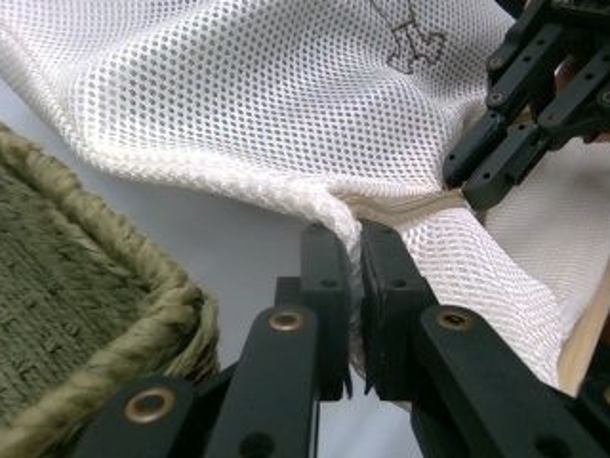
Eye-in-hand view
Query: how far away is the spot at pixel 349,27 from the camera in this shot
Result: 21.6 centimetres.
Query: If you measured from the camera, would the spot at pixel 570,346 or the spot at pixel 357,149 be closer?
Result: The spot at pixel 357,149.
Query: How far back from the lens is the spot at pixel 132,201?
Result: 24.1 centimetres.
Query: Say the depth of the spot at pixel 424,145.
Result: 20.7 centimetres.
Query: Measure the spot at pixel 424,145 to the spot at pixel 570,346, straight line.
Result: 14.5 centimetres.
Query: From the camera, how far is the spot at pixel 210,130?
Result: 17.7 centimetres.
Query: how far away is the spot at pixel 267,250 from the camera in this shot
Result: 22.8 centimetres.
